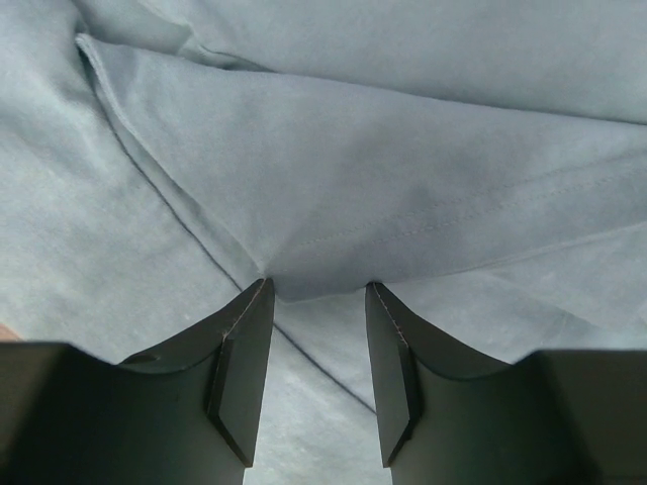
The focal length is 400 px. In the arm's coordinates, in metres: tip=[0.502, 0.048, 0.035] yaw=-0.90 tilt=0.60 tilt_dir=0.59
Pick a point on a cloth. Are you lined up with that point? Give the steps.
Cloth: at (443, 151)
Spot straight below the gripper: (317, 285)
Offset right in the picture ≈ 0.045 m
Offset up in the picture ≈ 0.051 m
Picture right, in the arm's axes = (cos(yaw), sin(yaw)) = (cos(-0.90), sin(-0.90)) = (0.622, -0.783)
Picture up, in the arm's axes = (-sin(yaw), cos(yaw)) = (0.783, 0.622)
Move = offset right × picture right + offset up × picture up = 0.045 × (0.622, -0.783) + 0.051 × (0.783, 0.622) = (0.068, -0.004) m
Target = tip + move = (0.502, 0.048) + (0.068, -0.004) = (0.570, 0.044) m
Distance to move = √(0.068² + (-0.004)²) = 0.068 m
Lined up (within 0.02 m)? 0.068 ≥ 0.02, so no
